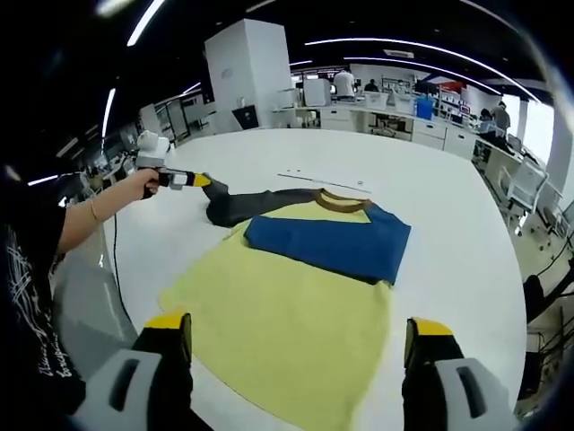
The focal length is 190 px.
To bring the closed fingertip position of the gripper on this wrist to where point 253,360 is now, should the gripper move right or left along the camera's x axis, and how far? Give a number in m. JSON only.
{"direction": "left", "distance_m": 0.066}

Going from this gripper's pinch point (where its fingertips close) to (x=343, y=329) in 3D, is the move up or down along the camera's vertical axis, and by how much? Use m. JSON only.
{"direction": "down", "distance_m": 0.073}

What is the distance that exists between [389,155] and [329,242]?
523mm

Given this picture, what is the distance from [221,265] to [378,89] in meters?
6.862

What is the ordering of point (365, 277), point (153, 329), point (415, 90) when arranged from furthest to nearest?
point (415, 90) > point (365, 277) > point (153, 329)

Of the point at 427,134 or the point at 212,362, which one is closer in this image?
the point at 212,362

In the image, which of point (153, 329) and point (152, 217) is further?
point (152, 217)

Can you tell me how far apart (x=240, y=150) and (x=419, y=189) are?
0.809m

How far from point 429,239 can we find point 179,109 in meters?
7.208

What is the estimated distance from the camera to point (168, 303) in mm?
269

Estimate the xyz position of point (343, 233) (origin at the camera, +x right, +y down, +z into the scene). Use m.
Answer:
(0.088, 0.004, 0.347)

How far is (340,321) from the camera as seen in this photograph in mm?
229

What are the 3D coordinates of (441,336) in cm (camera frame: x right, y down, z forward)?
(7.7, 5.5, 6.6)

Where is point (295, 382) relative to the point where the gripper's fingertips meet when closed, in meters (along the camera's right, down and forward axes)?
(-0.012, 0.126, 0.045)

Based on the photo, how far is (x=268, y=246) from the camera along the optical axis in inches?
13.55

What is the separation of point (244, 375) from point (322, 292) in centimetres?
16.3

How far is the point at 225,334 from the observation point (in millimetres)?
227

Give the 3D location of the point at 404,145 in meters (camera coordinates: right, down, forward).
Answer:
(0.505, -0.397, 0.716)

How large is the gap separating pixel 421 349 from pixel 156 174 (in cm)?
43.6

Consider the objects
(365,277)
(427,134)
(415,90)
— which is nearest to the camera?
(365,277)

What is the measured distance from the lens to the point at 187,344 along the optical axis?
0.078 meters

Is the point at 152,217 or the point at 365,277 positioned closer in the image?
the point at 365,277

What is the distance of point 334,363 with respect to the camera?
0.186 meters

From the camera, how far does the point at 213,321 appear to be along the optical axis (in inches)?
9.55

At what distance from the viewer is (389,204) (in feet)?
1.322

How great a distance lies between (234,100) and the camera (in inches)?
91.78

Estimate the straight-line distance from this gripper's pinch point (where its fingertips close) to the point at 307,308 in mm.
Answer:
133
